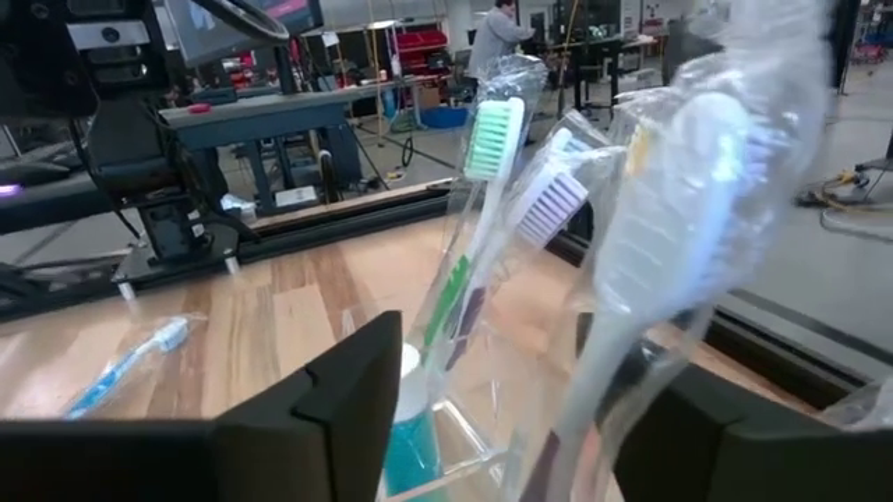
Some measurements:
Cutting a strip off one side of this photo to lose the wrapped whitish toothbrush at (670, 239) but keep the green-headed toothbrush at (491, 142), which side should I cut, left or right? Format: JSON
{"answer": "right"}
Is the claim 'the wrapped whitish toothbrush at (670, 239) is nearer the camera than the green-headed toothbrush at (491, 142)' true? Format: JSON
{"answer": "yes"}
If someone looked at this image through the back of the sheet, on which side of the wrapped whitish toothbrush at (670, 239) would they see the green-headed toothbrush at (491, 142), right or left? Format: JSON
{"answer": "right"}
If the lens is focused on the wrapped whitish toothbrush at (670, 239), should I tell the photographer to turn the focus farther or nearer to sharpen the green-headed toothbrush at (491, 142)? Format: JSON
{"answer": "farther"}
